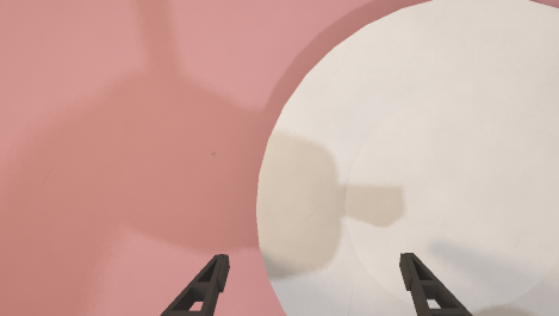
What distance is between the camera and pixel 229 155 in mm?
192

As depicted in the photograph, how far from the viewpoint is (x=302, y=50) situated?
0.579ft

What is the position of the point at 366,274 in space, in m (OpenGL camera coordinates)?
(0.046, -0.060, -0.189)

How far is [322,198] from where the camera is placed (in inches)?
7.09

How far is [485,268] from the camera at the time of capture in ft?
0.59

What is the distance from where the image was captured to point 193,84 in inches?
7.37

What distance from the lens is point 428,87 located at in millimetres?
165

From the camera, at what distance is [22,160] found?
0.682ft

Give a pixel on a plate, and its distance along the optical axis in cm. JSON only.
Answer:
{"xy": [478, 191], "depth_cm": 17.3}

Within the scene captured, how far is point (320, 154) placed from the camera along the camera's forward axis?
0.571ft
